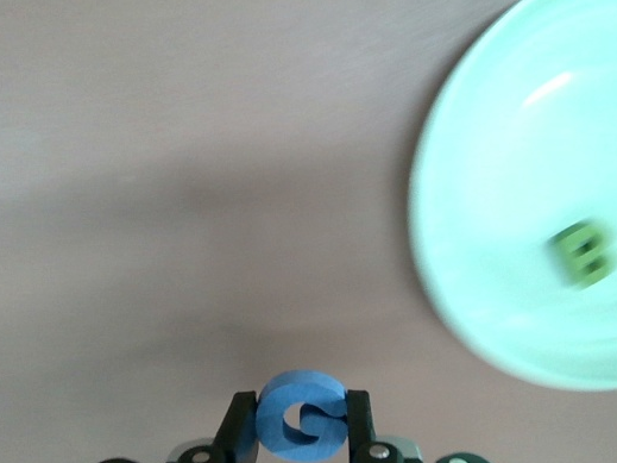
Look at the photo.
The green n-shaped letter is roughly 23mm across.
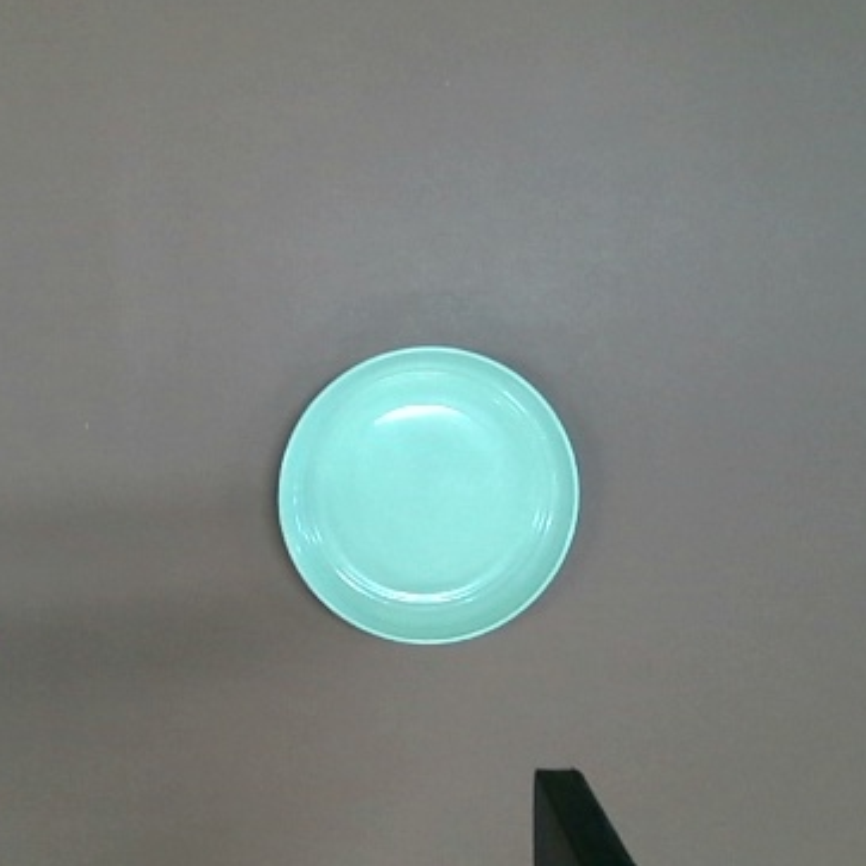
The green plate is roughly 197mm across.
